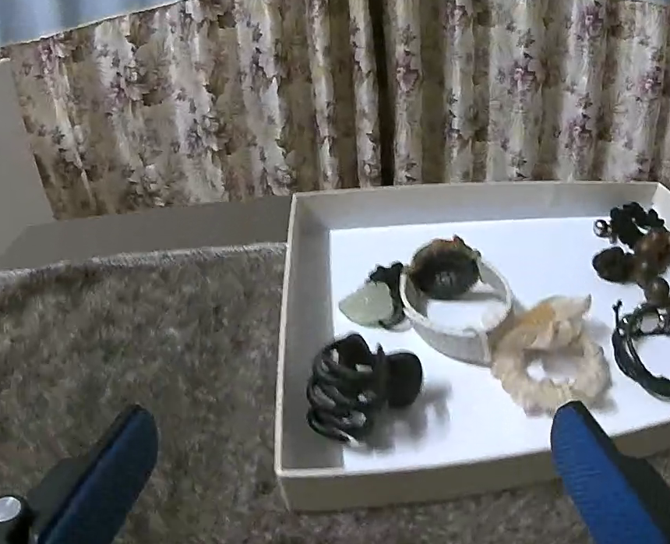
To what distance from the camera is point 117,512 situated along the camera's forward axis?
0.080 metres

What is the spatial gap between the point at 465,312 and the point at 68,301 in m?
0.286

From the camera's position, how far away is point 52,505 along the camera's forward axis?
64 millimetres

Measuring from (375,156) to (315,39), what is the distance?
40.6 centimetres

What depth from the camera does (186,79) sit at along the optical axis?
1.336 metres

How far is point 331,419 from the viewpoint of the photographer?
206mm

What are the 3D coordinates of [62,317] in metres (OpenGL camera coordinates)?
(-0.199, -0.033, -0.310)

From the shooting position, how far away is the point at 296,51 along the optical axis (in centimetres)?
129.8

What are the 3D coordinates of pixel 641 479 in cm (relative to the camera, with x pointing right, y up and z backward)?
(5.6, -3.8, -6.9)

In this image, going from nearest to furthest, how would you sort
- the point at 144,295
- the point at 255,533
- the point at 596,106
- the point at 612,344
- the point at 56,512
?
the point at 56,512, the point at 255,533, the point at 612,344, the point at 144,295, the point at 596,106

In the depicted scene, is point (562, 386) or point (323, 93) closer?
point (562, 386)

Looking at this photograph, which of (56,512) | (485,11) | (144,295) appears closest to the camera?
(56,512)

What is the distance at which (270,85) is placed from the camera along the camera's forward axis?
1.326 meters

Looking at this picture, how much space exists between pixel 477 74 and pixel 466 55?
8.1cm

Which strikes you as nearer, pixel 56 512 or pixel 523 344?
pixel 56 512

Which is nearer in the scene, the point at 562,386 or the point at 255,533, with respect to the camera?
the point at 255,533

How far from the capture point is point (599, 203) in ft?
1.208

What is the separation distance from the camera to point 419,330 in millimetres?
269

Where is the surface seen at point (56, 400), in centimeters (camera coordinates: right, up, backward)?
(-16.5, -7.6, -24.4)

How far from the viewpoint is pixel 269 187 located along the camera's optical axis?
1.533 metres

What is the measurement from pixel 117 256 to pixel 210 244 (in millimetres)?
88

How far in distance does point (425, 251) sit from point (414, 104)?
1182mm

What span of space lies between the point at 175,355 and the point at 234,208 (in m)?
0.205
